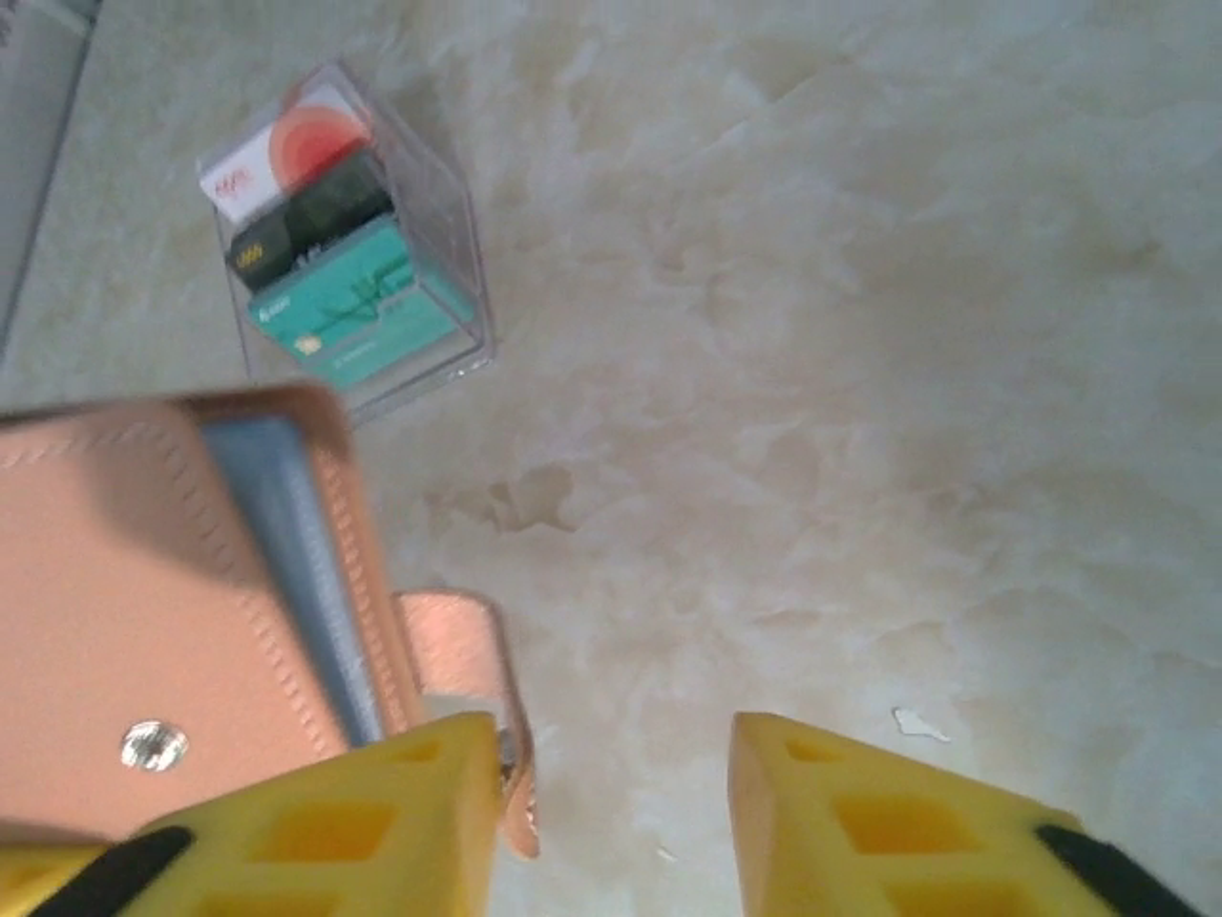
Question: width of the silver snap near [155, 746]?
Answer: My estimate is 0.4 in.

